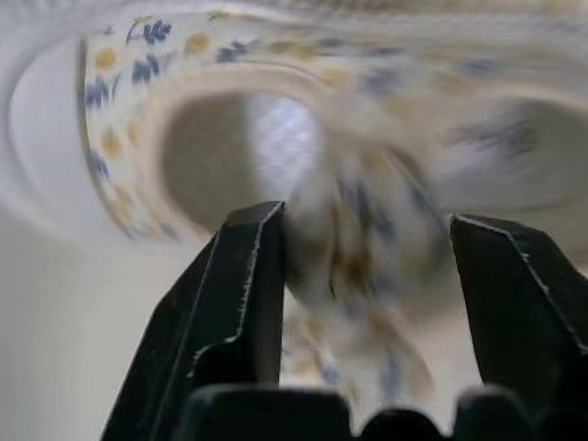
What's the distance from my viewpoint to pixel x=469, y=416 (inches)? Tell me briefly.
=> The camera depth at pixel x=469, y=416 is 2.3 inches.
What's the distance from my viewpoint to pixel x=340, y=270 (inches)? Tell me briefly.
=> The camera depth at pixel x=340, y=270 is 3.9 inches.
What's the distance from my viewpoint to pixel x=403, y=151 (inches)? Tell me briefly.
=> The camera depth at pixel x=403, y=151 is 4.1 inches.
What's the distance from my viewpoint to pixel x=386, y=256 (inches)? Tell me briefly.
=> The camera depth at pixel x=386, y=256 is 3.9 inches.
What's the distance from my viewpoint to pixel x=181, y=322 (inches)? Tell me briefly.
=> The camera depth at pixel x=181, y=322 is 2.7 inches.
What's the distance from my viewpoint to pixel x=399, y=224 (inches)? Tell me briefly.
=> The camera depth at pixel x=399, y=224 is 3.8 inches.
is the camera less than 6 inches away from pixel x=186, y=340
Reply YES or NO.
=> YES
